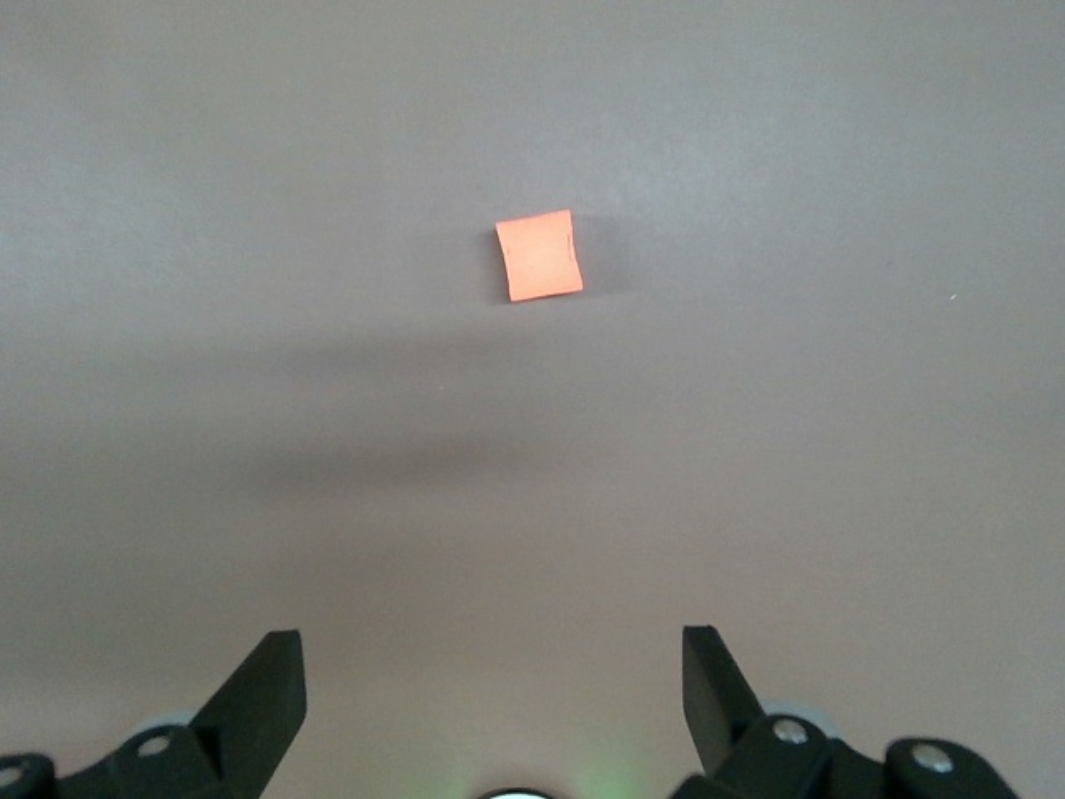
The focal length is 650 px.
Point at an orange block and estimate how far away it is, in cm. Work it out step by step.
Position in the image: (538, 242)
Endpoints: (533, 217), (547, 294)
Apparent size = √((547 - 533)² + (294 - 217)²) = 78 px
Physical size ≈ 6.2 cm
Distance from the camera = focal length × physical size / apparent size = 650 × 6.2 / 78 = 51.7 cm
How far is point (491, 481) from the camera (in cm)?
61.4
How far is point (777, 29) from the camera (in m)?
0.517
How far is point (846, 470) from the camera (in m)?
0.602
